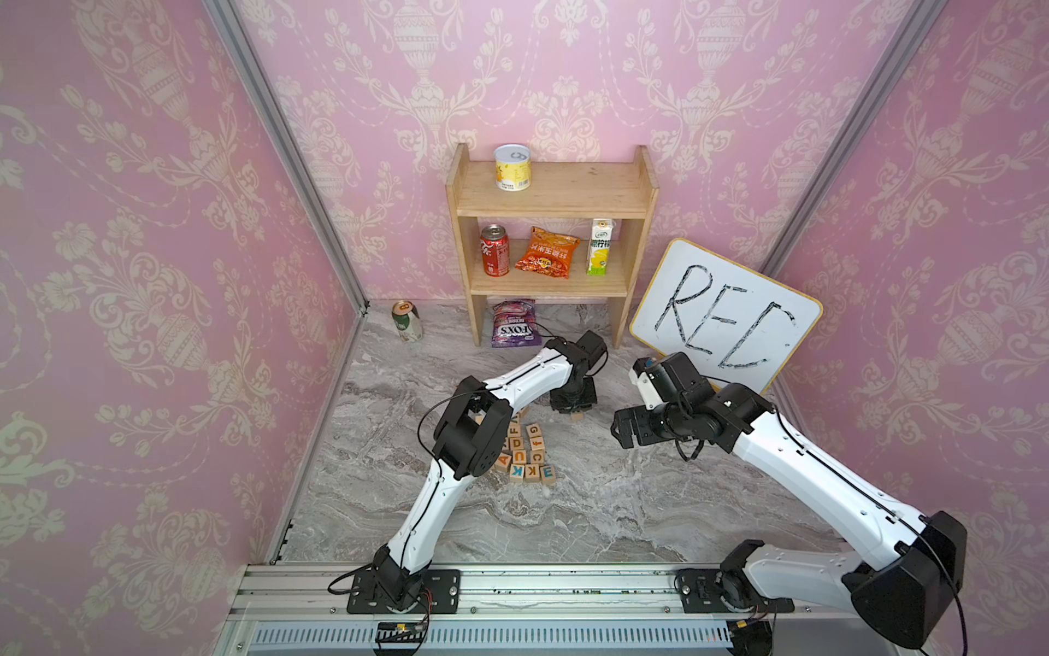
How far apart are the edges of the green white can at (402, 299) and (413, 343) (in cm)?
12.1
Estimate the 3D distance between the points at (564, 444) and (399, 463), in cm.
37.6
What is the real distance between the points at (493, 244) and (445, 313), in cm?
37.4
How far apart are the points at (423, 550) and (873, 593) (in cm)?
57.1
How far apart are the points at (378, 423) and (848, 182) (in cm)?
119.6
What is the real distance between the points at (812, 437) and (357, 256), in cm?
128.1
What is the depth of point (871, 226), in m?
0.826
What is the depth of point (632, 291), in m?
0.951
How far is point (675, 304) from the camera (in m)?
0.995
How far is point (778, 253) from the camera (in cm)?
108.9
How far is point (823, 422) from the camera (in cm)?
96.8
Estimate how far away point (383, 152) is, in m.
0.917
